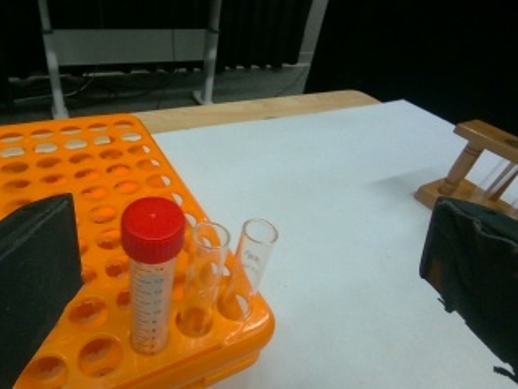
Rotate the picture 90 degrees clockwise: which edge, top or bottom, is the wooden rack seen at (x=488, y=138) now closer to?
Bottom.
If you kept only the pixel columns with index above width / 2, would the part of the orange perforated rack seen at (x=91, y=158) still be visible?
No.
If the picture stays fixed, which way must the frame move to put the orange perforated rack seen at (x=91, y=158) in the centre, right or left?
Left.
